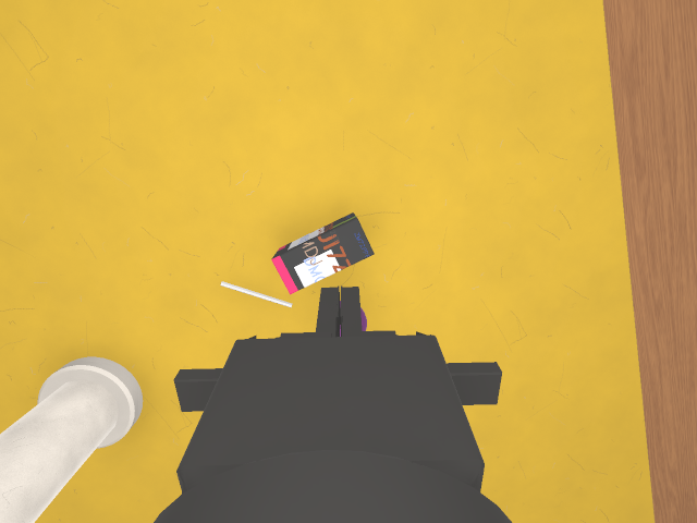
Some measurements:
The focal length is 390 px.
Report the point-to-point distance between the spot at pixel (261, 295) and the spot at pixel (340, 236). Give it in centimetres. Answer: 11.1
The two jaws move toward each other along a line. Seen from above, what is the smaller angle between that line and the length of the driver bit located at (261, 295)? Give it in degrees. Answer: 21
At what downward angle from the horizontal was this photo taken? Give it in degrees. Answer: 78
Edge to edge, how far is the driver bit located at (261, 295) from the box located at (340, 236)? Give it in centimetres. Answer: 2.5
